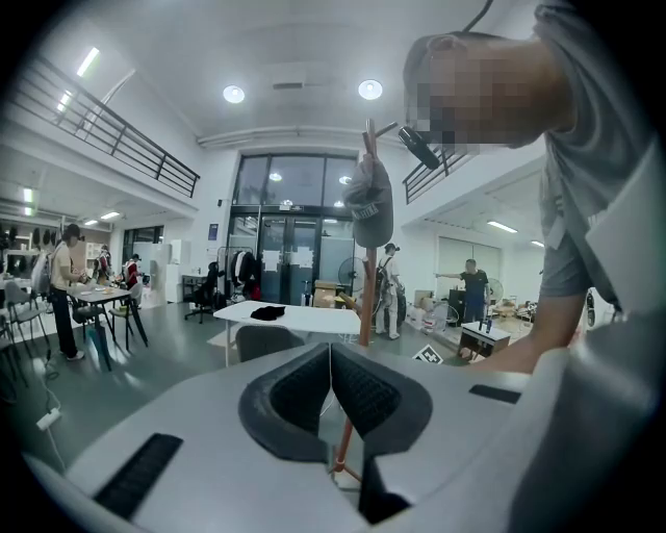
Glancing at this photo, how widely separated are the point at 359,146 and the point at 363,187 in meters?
4.783

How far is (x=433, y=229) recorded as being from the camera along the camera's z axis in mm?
3981

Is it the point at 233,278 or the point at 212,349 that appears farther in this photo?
the point at 233,278

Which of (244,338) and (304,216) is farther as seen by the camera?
(304,216)

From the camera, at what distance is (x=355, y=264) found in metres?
3.877

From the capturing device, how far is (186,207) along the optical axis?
3324 mm

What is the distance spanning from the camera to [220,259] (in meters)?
3.788

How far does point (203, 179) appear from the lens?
3.690 m

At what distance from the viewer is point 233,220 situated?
13.350 feet

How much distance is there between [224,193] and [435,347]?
607.6 cm

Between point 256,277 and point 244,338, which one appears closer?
point 244,338

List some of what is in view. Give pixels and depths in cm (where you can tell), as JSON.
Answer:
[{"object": "coat rack", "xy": [370, 257]}, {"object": "grey cap", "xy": [369, 203], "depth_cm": 36.8}]

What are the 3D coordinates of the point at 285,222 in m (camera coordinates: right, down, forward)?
(-1.138, -1.204, 4.070)

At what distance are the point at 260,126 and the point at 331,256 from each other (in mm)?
4194

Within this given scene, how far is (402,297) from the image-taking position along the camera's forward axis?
313.2 cm

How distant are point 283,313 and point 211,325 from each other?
2.211 metres

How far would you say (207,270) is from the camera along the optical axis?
3700 millimetres

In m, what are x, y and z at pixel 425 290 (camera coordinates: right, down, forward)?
(2.717, 0.678, 3.955)
